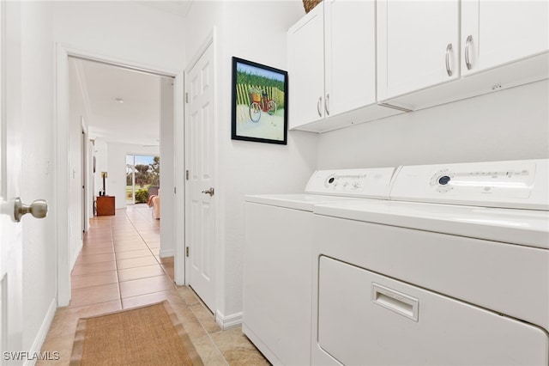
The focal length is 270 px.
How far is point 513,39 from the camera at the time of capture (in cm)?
98

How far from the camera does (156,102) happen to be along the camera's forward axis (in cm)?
529

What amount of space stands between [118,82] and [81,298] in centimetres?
321

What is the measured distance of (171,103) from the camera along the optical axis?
131 inches

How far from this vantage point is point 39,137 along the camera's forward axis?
5.63 feet

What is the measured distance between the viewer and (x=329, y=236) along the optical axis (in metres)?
1.07

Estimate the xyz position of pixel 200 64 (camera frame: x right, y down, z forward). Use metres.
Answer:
(-0.61, -0.97, 2.24)

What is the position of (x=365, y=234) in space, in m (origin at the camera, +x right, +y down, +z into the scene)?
(0.31, 0.17, 0.91)

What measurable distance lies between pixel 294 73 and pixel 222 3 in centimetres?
67

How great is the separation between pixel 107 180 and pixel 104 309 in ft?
30.0

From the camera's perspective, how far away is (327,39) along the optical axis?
1732 mm

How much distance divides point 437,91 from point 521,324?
1.05m

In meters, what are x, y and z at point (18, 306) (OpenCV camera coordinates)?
(-0.66, 0.32, 0.71)

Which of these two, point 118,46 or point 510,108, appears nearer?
point 510,108

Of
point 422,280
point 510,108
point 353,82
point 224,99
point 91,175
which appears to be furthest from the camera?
point 91,175

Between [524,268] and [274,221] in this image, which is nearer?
[524,268]

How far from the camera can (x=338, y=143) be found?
2064mm

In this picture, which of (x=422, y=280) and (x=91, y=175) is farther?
(x=91, y=175)

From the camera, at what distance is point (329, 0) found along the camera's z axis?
169 centimetres

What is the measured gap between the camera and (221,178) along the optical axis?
73.2 inches

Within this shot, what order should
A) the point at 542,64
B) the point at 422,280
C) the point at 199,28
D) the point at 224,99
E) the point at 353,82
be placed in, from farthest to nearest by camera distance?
1. the point at 199,28
2. the point at 224,99
3. the point at 353,82
4. the point at 542,64
5. the point at 422,280

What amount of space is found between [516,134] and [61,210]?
2.94 m

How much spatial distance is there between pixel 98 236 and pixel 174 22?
12.7 ft
